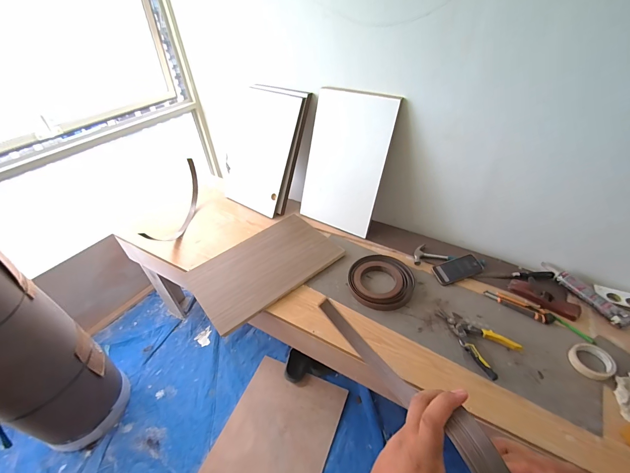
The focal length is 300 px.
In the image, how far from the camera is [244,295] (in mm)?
1052

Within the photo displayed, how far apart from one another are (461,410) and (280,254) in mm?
966

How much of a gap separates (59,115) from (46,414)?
1.306m

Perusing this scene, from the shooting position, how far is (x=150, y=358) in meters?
1.590

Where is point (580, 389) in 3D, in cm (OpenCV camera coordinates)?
(69.1, 39.8, 77.2)

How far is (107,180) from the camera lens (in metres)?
1.736

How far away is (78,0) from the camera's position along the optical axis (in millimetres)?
1394

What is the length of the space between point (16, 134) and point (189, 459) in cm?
161.9

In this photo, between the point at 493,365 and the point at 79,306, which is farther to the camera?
the point at 79,306

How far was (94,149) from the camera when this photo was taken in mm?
1643

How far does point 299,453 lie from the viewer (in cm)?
122.9

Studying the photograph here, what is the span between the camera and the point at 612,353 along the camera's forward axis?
81.8cm

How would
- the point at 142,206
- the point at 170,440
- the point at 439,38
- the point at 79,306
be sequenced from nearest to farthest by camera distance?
the point at 439,38, the point at 170,440, the point at 79,306, the point at 142,206

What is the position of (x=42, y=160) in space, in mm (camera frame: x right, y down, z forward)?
(-1351, -375, 1470)

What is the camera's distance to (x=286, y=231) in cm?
132.1

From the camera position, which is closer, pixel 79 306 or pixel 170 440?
pixel 170 440

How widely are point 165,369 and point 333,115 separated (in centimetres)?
149.8

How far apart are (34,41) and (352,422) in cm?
219.8

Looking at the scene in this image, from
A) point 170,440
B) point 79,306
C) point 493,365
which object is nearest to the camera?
point 493,365

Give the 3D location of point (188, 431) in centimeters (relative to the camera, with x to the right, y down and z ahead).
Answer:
(-56.7, 87.3, 132.9)

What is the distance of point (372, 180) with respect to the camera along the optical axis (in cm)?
117.7

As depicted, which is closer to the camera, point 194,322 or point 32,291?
point 32,291

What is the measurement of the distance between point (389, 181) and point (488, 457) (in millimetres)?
1146
